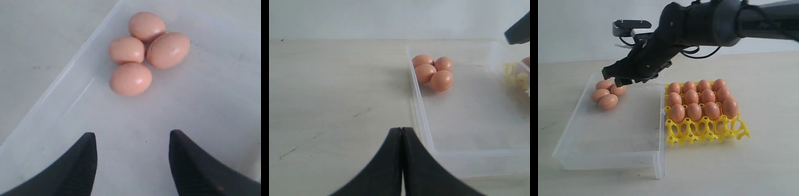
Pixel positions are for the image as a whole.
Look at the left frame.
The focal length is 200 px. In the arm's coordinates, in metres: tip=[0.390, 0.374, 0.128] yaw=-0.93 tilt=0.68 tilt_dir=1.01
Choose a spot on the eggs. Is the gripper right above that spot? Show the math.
Eggs: pixel (131, 79)
Going straight down, the gripper lands at: (160, 147)
Gap right in the picture ≈ -0.031 m
Gap up in the picture ≈ 0.081 m
Picture right, in the arm's axes = (cos(yaw), sin(yaw)) = (cos(-0.93), sin(-0.93)) = (0.598, -0.802)
Picture up, in the arm's axes = (-sin(yaw), cos(yaw)) = (0.802, 0.598)
Move = gap right × picture right + gap up × picture up = -0.031 × (0.598, -0.802) + 0.081 × (0.802, 0.598) = (0.046, 0.073) m
Target = tip + move = (0.390, 0.374) + (0.046, 0.073) = (0.436, 0.447) m
Length of the move = √(0.046² + 0.073²) = 0.086 m
Lined up (within 0.02 m)? 0.086 ≥ 0.02, so no
